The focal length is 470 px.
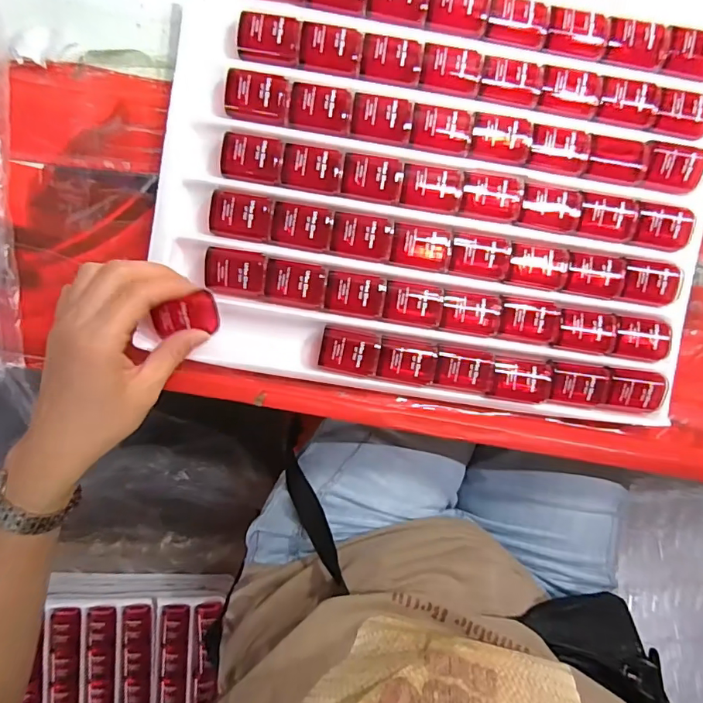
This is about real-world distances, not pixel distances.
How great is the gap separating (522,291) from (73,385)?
29.8 cm

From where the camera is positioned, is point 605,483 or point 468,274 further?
point 605,483

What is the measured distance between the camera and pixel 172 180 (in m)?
0.332

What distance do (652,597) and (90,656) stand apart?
721 mm

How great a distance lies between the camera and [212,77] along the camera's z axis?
1.089ft

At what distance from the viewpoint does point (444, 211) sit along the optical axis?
0.335 meters

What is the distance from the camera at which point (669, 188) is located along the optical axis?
34.1cm

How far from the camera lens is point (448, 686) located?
25.3cm

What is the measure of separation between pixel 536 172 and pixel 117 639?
0.704 metres

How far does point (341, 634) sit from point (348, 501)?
12.1 cm

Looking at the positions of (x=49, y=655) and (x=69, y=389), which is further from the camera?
(x=49, y=655)

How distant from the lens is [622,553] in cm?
59.3

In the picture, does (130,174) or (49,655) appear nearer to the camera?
(130,174)

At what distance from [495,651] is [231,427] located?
0.712 meters

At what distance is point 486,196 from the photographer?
331 millimetres

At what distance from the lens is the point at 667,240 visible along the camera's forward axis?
337mm

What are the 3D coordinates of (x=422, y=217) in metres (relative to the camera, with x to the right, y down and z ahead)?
(0.051, -0.096, 0.335)

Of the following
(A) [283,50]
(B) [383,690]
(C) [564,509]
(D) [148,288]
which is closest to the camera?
(B) [383,690]

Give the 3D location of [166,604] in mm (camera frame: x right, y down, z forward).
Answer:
(-239, 327, 603)

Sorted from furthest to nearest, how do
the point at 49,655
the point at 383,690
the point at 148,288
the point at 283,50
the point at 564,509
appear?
1. the point at 49,655
2. the point at 564,509
3. the point at 283,50
4. the point at 148,288
5. the point at 383,690

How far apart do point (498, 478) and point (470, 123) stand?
1.025ft

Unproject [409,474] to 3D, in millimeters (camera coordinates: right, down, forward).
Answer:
(53, 112, 422)

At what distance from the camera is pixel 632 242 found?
0.349m
